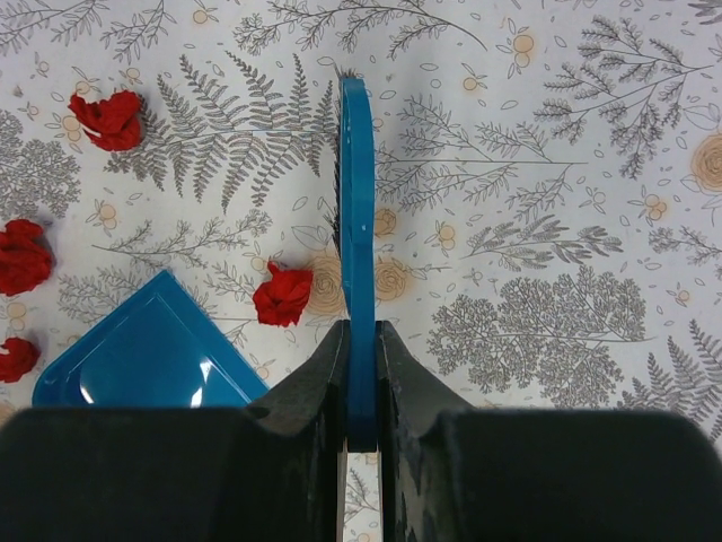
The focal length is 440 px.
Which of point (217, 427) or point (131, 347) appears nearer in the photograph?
point (217, 427)

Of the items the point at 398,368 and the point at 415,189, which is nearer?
the point at 398,368

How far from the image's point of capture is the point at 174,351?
301 mm

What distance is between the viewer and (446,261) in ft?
0.990

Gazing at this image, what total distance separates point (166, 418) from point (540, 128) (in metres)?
0.309

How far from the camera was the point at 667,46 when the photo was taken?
0.286m

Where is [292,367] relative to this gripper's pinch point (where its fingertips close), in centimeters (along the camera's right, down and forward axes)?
(-4.9, 4.5, 16.0)

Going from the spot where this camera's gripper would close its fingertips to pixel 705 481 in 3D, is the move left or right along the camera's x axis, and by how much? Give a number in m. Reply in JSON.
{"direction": "right", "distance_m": 0.026}

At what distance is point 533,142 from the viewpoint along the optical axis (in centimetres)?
29.2

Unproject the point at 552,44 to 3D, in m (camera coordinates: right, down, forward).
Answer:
(0.121, -0.150, 0.284)

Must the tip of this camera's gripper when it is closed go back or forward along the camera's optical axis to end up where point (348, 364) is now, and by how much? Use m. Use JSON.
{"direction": "back", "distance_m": 0.034}

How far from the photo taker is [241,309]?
0.994 ft

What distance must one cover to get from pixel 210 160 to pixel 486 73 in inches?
7.44

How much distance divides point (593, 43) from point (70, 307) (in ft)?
1.286

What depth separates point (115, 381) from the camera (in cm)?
30.0

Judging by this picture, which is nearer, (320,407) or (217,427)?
(217,427)

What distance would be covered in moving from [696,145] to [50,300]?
45.2 centimetres

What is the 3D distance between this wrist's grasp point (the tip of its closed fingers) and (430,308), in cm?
16.3

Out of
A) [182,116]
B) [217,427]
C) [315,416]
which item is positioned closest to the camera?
[217,427]

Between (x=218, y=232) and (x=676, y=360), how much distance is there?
0.336m

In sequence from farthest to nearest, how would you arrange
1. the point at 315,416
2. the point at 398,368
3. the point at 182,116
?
the point at 182,116, the point at 398,368, the point at 315,416

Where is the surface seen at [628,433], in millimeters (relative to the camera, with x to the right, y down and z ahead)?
(20, 12, 33)

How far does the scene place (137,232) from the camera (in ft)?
0.965

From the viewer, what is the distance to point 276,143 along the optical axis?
0.289m

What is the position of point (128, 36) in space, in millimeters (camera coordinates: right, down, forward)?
(-151, -152, 278)

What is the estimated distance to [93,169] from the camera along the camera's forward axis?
288 millimetres

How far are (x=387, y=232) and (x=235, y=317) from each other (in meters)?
0.120
